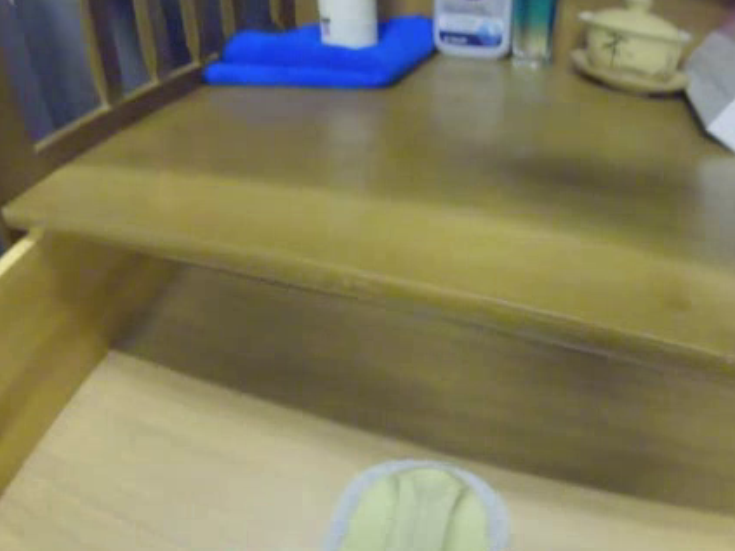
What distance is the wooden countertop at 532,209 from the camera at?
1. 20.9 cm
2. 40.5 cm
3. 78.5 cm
1
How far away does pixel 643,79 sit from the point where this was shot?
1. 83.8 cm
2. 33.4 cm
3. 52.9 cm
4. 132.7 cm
2
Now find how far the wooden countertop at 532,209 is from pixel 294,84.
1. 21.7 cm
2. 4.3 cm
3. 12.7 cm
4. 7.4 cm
1
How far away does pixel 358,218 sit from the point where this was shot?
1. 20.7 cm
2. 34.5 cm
1
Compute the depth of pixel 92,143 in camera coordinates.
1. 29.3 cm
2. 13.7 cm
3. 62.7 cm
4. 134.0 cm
1
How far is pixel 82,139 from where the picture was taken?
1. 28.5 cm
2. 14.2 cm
1
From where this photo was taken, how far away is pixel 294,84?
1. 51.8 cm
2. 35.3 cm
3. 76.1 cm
2
